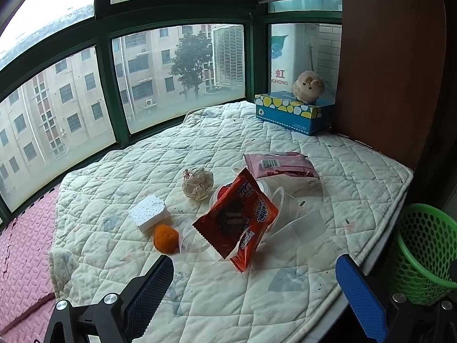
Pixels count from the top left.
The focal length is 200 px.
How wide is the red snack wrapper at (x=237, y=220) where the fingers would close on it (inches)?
Just about 3 in.
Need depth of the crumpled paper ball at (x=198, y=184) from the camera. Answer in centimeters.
The crumpled paper ball at (x=198, y=184) sits about 33 cm away.
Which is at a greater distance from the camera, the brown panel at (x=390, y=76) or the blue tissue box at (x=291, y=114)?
The blue tissue box is farther.
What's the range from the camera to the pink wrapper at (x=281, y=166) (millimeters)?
337 mm from the camera.
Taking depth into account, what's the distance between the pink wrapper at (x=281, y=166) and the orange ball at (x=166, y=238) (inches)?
9 in
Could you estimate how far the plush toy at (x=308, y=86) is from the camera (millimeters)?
464 mm or so.
